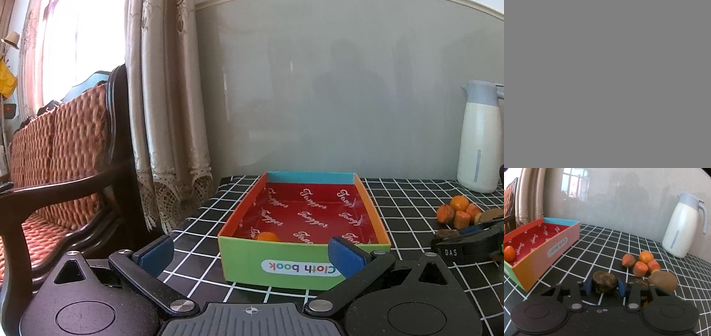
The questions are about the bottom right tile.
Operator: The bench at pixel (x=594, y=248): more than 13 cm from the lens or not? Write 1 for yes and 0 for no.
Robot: 1
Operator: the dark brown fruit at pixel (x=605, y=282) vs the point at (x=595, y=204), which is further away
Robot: the point at (x=595, y=204)
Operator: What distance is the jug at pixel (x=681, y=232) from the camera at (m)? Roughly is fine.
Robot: around 0.26 m
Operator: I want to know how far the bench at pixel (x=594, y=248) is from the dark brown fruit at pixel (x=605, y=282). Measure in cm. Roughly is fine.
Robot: around 16 cm
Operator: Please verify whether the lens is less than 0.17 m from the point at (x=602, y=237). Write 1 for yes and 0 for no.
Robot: 0
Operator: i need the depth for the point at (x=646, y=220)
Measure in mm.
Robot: around 382 mm
